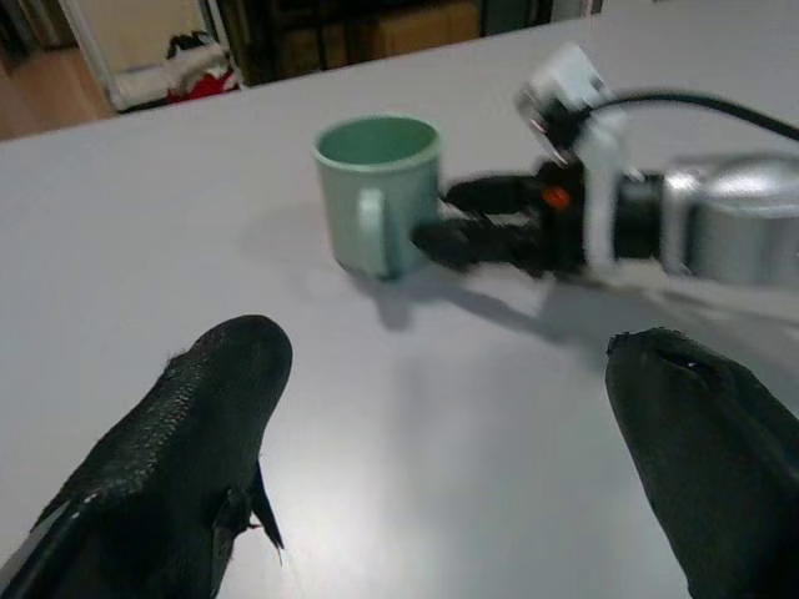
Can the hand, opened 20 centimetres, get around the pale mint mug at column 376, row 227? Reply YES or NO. YES
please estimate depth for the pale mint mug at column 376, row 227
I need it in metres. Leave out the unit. 0.297
